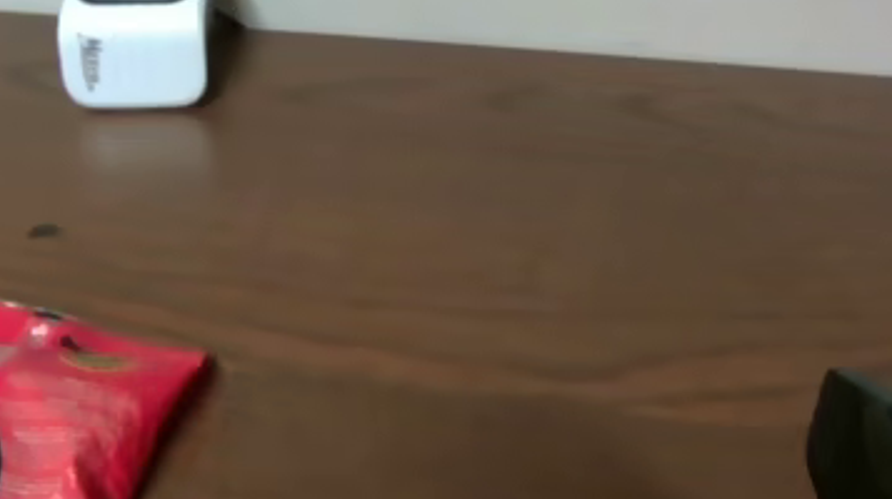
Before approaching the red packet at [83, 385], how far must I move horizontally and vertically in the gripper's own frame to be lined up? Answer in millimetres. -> Left by 103 mm / down by 112 mm
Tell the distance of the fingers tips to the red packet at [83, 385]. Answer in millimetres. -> 208 mm
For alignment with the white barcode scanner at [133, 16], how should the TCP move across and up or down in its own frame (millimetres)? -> Left by 154 mm / down by 53 mm
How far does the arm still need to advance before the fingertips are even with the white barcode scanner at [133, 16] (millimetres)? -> 396 mm
